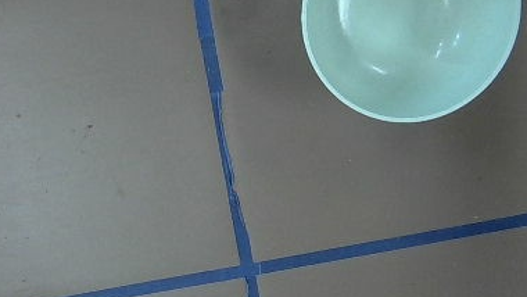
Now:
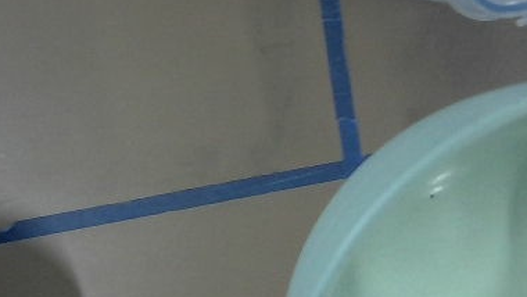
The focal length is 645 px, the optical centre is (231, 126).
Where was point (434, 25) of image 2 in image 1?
out of view
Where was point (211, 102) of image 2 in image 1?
out of view
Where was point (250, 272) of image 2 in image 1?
[114, 31]
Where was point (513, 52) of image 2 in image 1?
out of view
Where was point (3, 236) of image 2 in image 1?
out of view
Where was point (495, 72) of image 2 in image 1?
out of view
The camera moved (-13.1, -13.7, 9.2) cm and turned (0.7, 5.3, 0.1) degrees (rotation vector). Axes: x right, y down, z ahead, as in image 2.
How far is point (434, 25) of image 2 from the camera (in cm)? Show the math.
Match in image 1: out of view, so can't triangulate
Depth by eye ≈ 32.6 cm
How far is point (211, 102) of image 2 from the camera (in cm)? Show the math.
Match in image 1: out of view, so can't triangulate
Depth by eye ≈ 32.1 cm
